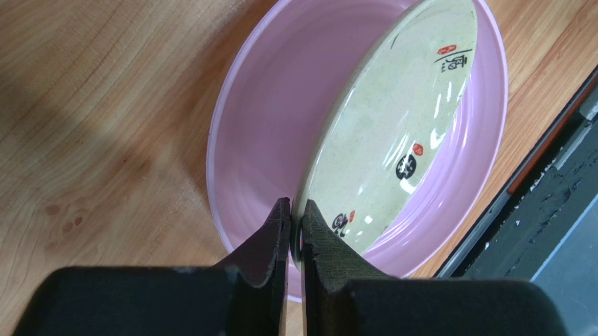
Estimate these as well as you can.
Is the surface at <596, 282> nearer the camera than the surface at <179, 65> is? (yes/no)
No

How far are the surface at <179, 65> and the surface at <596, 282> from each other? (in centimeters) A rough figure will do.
64 centimetres

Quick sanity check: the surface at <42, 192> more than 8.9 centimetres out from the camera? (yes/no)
Yes

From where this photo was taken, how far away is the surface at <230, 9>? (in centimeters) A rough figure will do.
15 centimetres

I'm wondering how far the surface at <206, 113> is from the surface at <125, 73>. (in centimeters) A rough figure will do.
4 centimetres

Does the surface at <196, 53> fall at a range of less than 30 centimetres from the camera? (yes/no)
Yes

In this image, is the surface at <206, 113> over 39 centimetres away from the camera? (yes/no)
No

